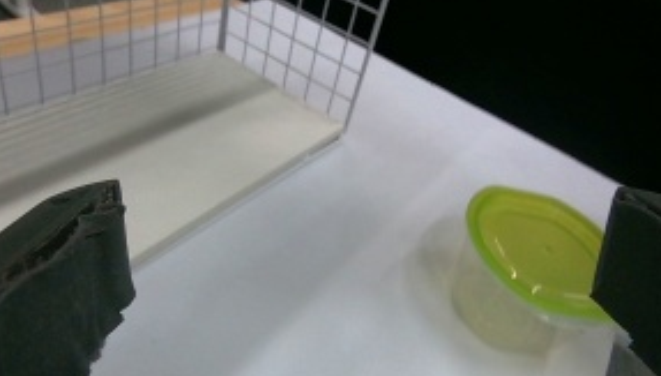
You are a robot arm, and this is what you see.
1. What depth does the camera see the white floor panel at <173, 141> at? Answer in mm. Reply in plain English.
Along the camera's viewing axis, the white floor panel at <173, 141> is 357 mm out.
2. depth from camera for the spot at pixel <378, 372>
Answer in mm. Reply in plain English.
The estimated depth of the spot at pixel <378, 372> from the camera is 274 mm.
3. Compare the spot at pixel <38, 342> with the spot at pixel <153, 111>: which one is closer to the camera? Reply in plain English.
In this photo, of the spot at pixel <38, 342> and the spot at pixel <153, 111>, the one closer to the camera is the spot at pixel <38, 342>.
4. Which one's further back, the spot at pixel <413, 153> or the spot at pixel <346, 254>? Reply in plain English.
For the spot at pixel <413, 153> versus the spot at pixel <346, 254>, the deeper object is the spot at pixel <413, 153>.
